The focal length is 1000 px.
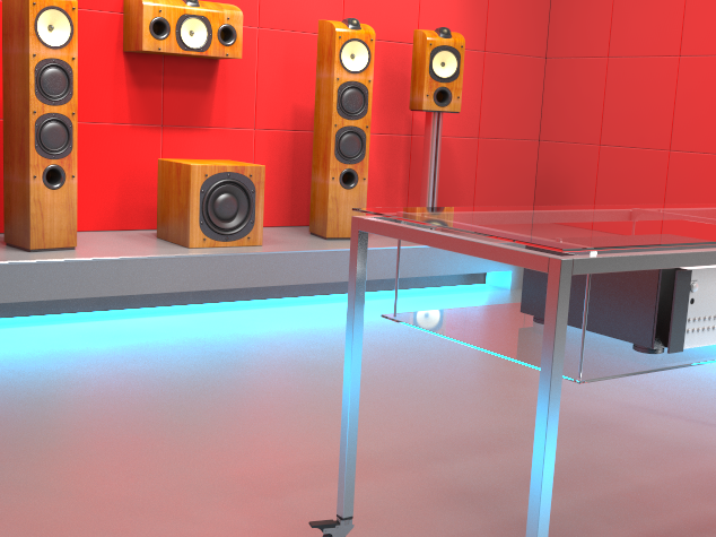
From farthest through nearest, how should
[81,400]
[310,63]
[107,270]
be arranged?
[310,63], [107,270], [81,400]

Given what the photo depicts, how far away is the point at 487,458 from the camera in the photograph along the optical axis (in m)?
2.60

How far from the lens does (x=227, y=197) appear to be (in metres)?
4.38

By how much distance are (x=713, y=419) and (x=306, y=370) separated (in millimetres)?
1312

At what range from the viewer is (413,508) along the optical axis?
88.3 inches

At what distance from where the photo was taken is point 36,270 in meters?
3.78

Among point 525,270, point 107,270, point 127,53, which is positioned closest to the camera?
point 525,270

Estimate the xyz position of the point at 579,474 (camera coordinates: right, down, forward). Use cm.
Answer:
(56, 52, 251)

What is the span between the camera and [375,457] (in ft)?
8.41

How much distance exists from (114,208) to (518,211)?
3.10 metres

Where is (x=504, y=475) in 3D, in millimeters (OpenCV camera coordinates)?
(364, 515, 2480)

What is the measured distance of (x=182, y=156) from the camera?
4893 mm

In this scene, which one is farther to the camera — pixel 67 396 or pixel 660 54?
pixel 660 54

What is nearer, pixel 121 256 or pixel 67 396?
pixel 67 396

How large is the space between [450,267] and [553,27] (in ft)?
6.53

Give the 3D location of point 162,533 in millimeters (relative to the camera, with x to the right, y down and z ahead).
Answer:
(-401, 542, 2048)

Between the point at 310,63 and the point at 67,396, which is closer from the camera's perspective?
the point at 67,396

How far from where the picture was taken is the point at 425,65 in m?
5.00

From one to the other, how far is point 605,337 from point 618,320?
0.32 ft

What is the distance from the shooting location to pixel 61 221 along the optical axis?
405 cm

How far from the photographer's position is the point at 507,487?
2396 millimetres

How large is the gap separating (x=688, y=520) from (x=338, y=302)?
2538mm

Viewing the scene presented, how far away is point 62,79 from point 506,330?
8.77 ft
